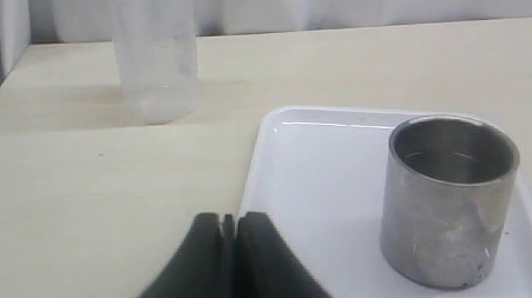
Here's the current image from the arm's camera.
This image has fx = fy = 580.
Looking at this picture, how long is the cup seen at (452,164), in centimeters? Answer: About 10.3 cm.
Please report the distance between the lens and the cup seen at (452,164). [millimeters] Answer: About 370 mm.
